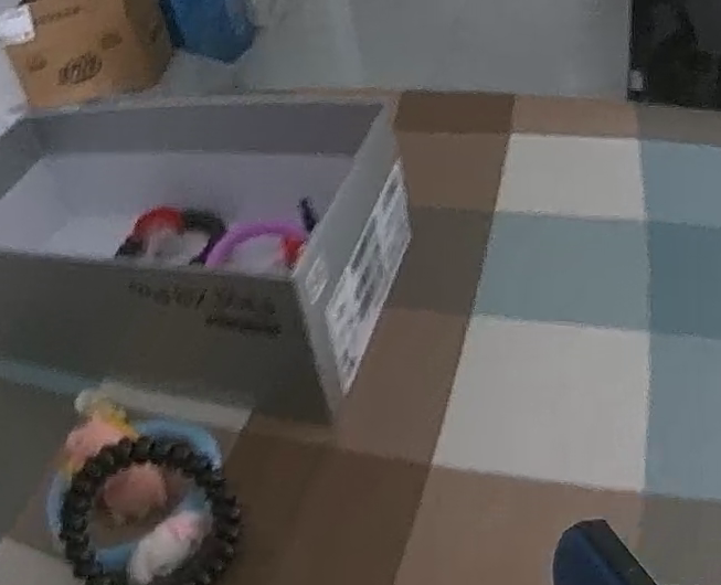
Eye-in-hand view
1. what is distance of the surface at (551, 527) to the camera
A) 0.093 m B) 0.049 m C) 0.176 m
C) 0.176 m
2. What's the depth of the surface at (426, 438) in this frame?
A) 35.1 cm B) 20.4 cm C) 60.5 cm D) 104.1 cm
B) 20.4 cm
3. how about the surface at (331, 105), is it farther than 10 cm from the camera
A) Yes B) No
A) Yes
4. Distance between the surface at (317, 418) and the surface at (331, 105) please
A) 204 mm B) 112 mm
B) 112 mm
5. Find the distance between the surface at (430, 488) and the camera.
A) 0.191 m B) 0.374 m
A) 0.191 m
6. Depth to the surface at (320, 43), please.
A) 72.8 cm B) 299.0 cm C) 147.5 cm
C) 147.5 cm
